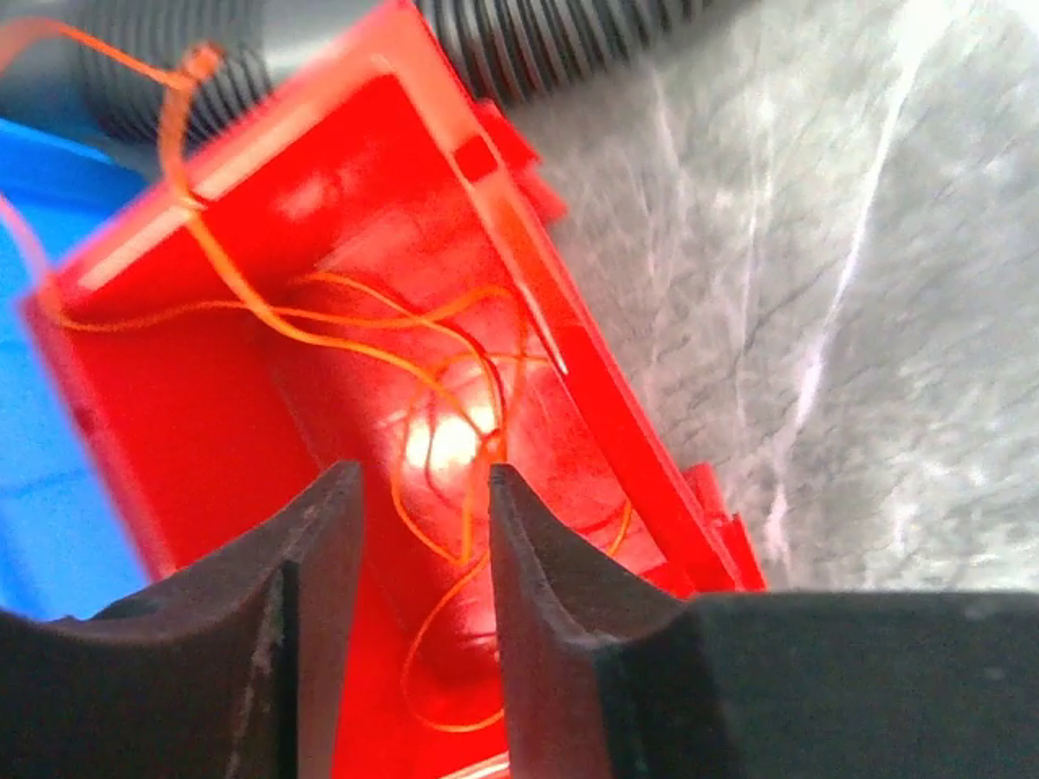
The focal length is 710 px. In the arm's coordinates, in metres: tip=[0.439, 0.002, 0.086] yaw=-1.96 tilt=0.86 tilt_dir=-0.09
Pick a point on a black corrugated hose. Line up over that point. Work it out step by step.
Black corrugated hose: pixel (524, 44)
Going straight down, the gripper lands at: (506, 434)
Gap right in the image ~ 0.014 m
Gap up in the image ~ 0.100 m
Image right, in the arm's axes = (cos(yaw), sin(yaw)) = (cos(-1.96), sin(-1.96)) = (-0.379, -0.925)
Image up, in the arm's axes = (-sin(yaw), cos(yaw)) = (0.925, -0.379)
Move = gap right * image right + gap up * image up = 0.014 * (-0.379, -0.925) + 0.100 * (0.925, -0.379) = (0.087, -0.051) m
Goal = tip + move = (0.439, 0.002) + (0.087, -0.051) = (0.526, -0.049) m
Distance to move = sqrt(0.087**2 + (-0.051)**2) = 0.101 m
Lined up already (within 0.02 m)? 0.101 >= 0.02, so no
